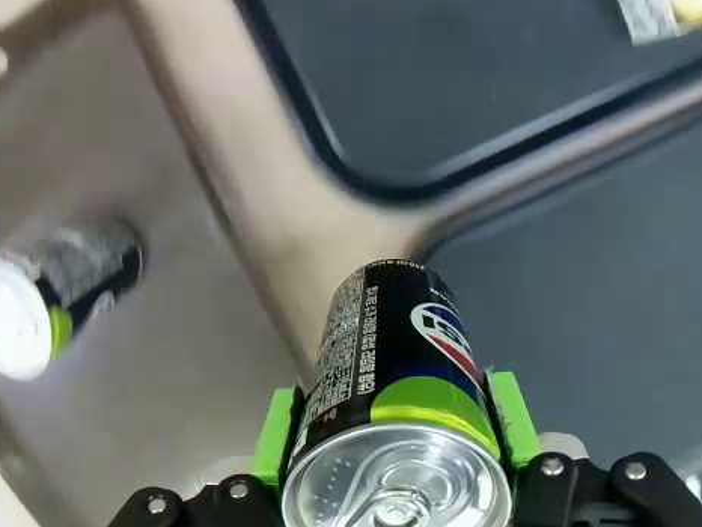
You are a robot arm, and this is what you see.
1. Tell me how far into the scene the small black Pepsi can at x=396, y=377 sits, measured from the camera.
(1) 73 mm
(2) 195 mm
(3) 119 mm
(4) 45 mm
3
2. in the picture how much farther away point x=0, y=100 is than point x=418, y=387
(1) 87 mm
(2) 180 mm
2
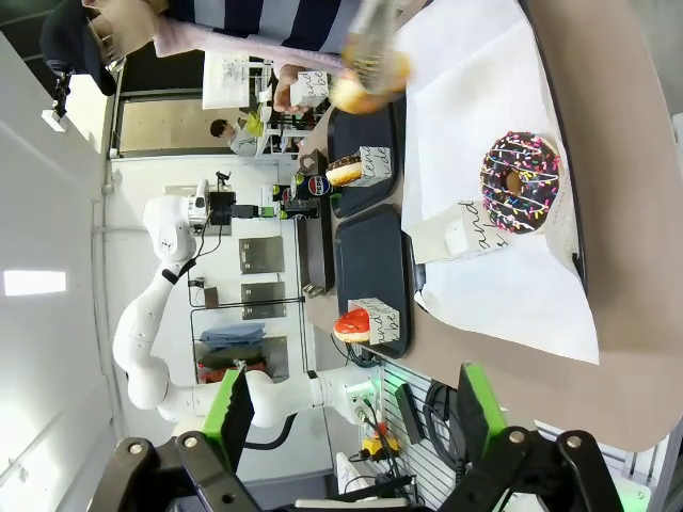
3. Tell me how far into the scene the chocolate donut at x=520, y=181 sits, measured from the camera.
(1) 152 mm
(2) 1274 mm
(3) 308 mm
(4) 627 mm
3
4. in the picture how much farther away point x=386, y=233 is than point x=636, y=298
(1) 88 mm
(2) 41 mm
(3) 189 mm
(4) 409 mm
4
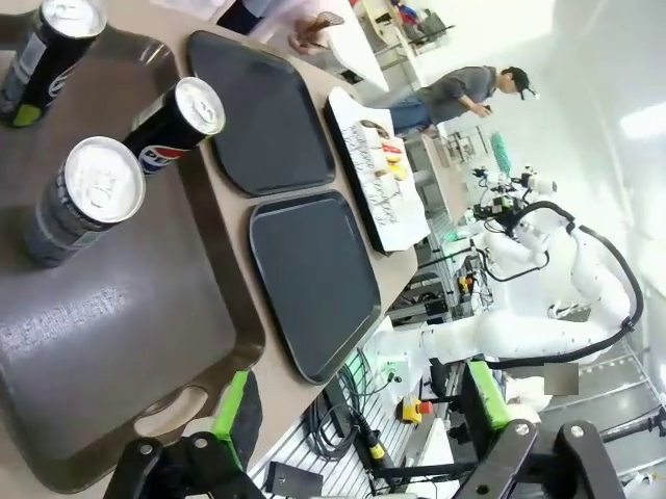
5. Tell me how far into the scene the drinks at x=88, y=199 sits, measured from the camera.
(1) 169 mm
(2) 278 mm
1
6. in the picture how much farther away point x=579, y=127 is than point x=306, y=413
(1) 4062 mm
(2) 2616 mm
2
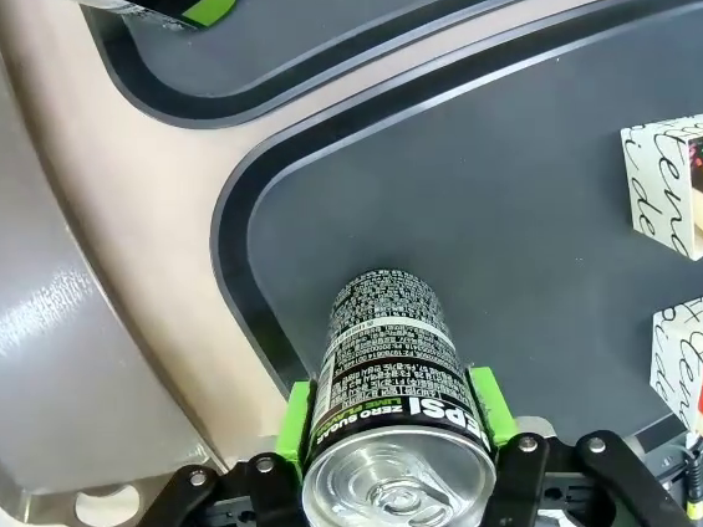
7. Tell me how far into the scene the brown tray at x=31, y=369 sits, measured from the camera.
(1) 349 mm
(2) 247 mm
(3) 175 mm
2
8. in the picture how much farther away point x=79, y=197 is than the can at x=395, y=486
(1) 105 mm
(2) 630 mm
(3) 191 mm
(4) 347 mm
1
